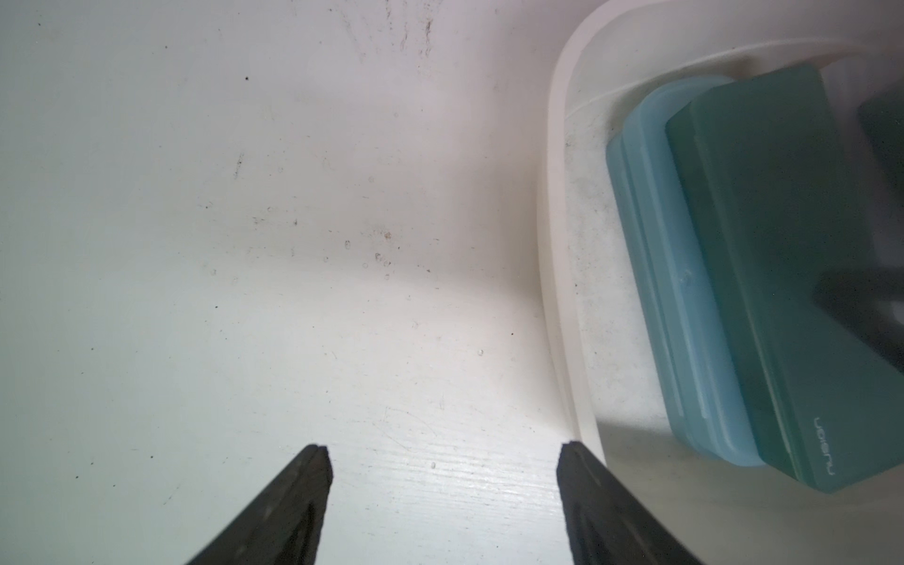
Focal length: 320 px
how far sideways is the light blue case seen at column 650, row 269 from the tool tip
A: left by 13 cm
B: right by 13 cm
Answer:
B
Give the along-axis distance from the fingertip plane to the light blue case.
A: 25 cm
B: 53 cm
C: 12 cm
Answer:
C
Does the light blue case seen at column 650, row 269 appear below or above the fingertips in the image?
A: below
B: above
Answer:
B
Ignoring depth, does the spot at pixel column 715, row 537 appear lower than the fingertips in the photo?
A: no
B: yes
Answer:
B
